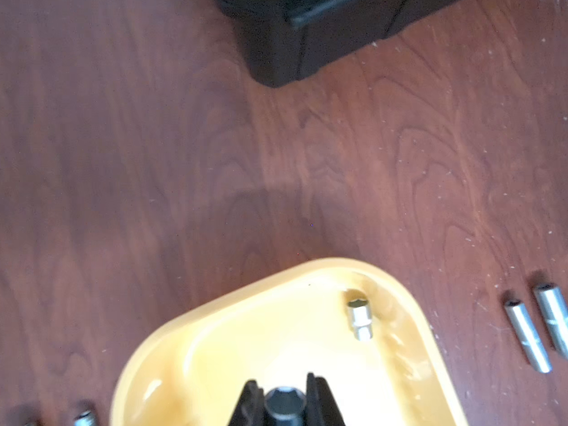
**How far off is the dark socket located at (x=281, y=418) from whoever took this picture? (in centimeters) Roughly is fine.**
8 centimeters.

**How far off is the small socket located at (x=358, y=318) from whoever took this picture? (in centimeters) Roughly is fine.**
21 centimeters.

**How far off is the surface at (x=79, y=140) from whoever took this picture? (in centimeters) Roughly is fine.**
22 centimeters.

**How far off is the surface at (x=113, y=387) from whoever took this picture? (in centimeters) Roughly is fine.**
21 centimeters.

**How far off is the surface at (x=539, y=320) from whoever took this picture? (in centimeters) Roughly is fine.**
22 centimeters.

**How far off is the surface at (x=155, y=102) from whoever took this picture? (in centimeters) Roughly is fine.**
23 centimeters.

